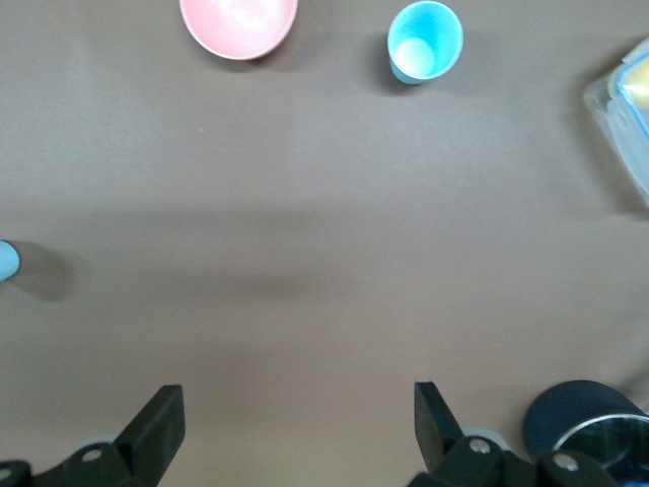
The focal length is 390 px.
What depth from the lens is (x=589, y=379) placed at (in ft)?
1.842

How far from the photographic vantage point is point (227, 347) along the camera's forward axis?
1.931ft

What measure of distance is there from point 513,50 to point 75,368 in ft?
2.551

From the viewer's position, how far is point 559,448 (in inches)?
19.72

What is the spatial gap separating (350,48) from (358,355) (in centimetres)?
42.2

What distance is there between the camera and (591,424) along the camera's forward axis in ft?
1.603

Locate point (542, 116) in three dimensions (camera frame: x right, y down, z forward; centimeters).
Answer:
(27.7, -16.6, 50.1)

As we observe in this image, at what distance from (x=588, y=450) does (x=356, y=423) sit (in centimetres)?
32.0

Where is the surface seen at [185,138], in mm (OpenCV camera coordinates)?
(-195, -146, 536)

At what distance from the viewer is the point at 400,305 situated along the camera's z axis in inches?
22.02

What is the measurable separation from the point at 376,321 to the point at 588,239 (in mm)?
308

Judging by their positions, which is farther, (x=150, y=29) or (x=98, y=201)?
(x=98, y=201)

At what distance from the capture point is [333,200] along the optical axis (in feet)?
1.764

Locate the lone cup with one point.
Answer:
[425,40]

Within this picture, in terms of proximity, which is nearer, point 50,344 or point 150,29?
point 150,29

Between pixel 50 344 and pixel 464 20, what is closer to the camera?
pixel 464 20

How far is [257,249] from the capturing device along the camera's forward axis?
557mm

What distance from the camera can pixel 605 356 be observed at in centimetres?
55.3
